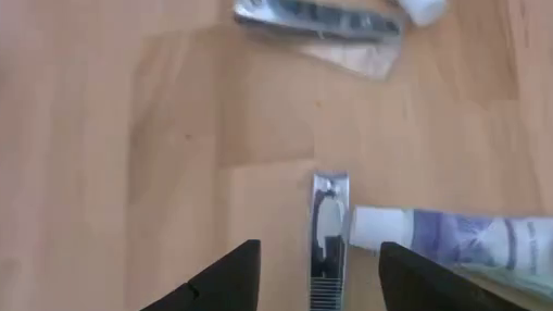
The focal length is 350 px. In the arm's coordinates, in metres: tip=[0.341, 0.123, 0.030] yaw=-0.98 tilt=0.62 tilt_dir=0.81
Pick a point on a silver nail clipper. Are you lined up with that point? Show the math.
Silver nail clipper: pixel (327, 272)
Going straight down, the gripper lands at: (332, 259)
Offset right in the picture ~ -0.002 m
Offset up in the picture ~ -0.005 m
Picture right, in the arm's axes = (cos(yaw), sin(yaw)) = (cos(-0.98), sin(-0.98)) = (0.557, -0.830)
Picture up, in the arm's axes = (-sin(yaw), cos(yaw)) = (0.830, 0.557)
Move = offset right * picture right + offset up * picture up = -0.002 * (0.557, -0.830) + (-0.005) * (0.830, 0.557) = (-0.005, -0.001) m
New position = tip + move = (0.341, 0.123) + (-0.005, -0.001) = (0.336, 0.122) m
Distance to move = sqrt((-0.005)**2 + (-0.001)**2) = 0.005 m
Lined up (within 0.02 m)? 0.005 < 0.02, so yes
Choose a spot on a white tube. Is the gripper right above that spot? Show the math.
White tube: pixel (492, 248)
Going straight down, the gripper lands at: (332, 259)
Offset right in the picture ~ 0.056 m
Offset up in the picture ~ 0.003 m
Picture right, in the arm's axes = (cos(yaw), sin(yaw)) = (cos(-0.98), sin(-0.98)) = (0.557, -0.830)
Picture up, in the arm's axes = (-sin(yaw), cos(yaw)) = (0.830, 0.557)
Move = offset right * picture right + offset up * picture up = 0.056 * (0.557, -0.830) + 0.003 * (0.830, 0.557) = (0.034, -0.045) m
New position = tip + move = (0.341, 0.123) + (0.034, -0.045) = (0.375, 0.078) m
Distance to move = sqrt(0.034**2 + (-0.045)**2) = 0.056 m
Lined up (within 0.02 m)? 0.056 >= 0.02, so no
